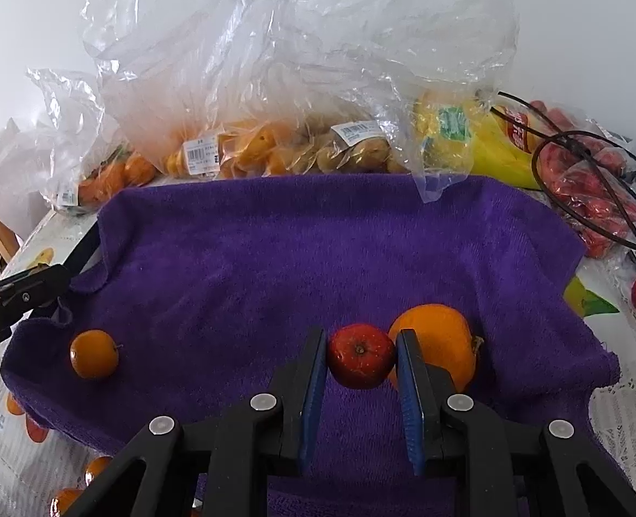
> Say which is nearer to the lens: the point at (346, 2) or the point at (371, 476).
The point at (371, 476).
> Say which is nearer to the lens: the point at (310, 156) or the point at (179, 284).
The point at (179, 284).
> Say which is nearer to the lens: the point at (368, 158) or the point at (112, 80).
The point at (112, 80).
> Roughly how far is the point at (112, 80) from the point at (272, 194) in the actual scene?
Roughly 15.1 cm.
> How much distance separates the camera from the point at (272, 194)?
Roughly 24.9 cm.
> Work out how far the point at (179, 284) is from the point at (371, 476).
Roughly 17.6 cm.
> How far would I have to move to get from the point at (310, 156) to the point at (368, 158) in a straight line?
Roughly 5.3 cm.
